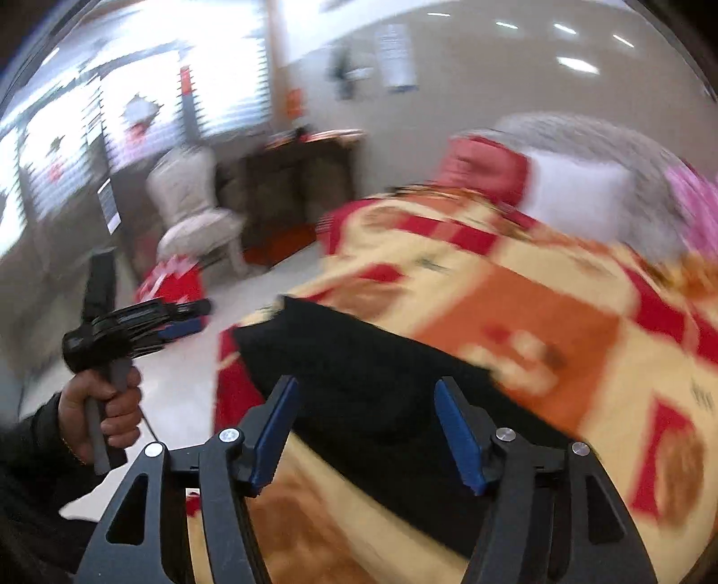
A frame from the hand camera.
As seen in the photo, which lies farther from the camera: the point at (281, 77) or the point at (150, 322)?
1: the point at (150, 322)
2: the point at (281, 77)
2
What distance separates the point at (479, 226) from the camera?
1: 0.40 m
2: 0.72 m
2
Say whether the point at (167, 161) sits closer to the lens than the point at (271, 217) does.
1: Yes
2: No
1
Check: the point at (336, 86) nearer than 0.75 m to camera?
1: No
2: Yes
1
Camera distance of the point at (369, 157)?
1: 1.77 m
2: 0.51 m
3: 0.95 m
1
